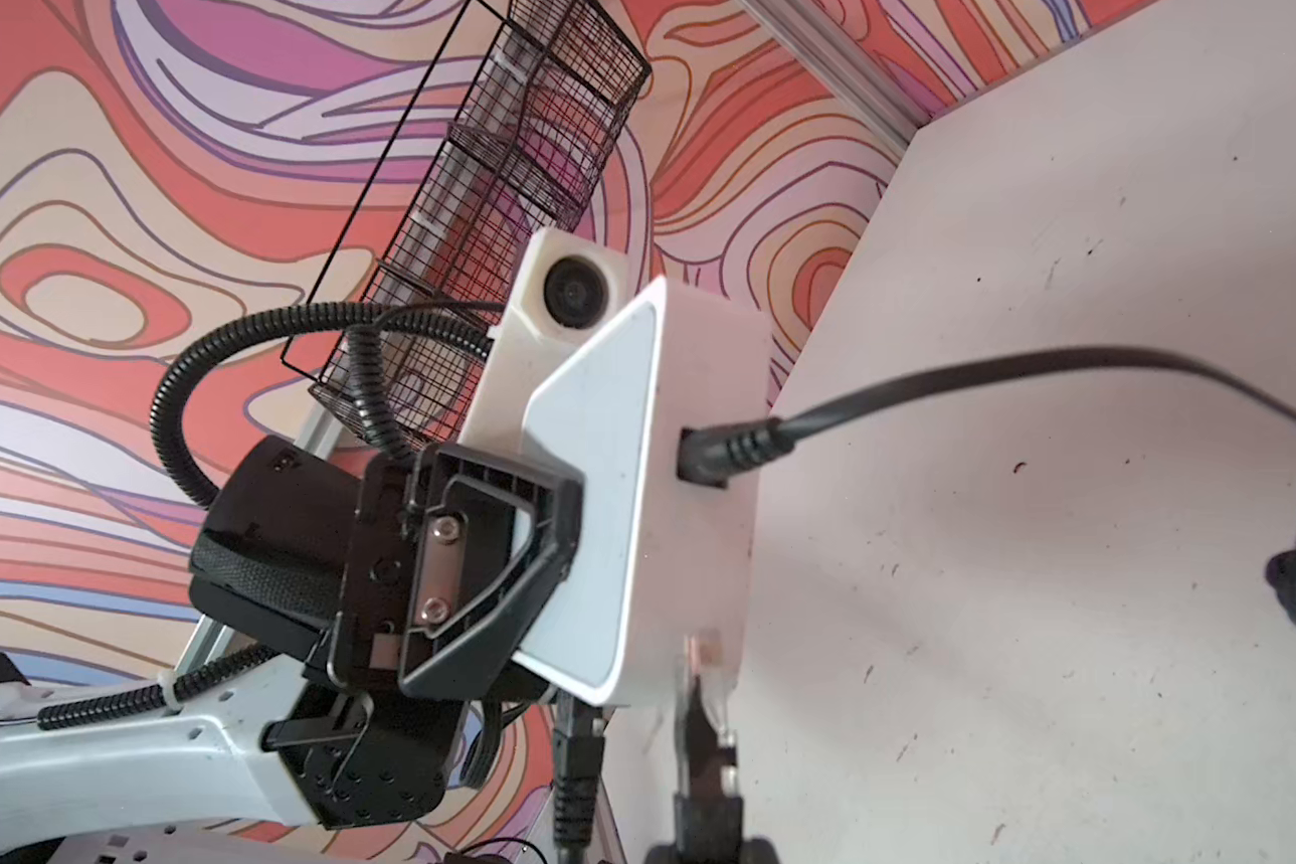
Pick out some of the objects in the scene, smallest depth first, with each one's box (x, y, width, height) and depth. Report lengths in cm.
- black plastic object: [676, 416, 120, 73]; 10.6 cm
- black plastic object: [328, 445, 254, 258]; 17.7 cm
- black plastic object: [542, 256, 66, 74]; 21.7 cm
- black plastic object: [190, 437, 168, 223]; 23.6 cm
- black plastic object: [261, 686, 205, 142]; 26.9 cm
- coiled black cable: [36, 644, 243, 87]; 27.7 cm

